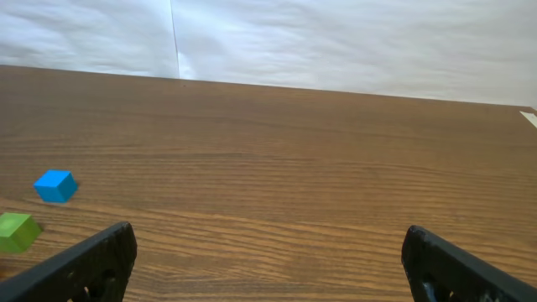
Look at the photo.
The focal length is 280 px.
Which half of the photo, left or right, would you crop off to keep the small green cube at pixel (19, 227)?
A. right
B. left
A
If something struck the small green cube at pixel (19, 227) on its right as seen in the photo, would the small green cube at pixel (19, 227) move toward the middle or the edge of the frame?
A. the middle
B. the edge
B
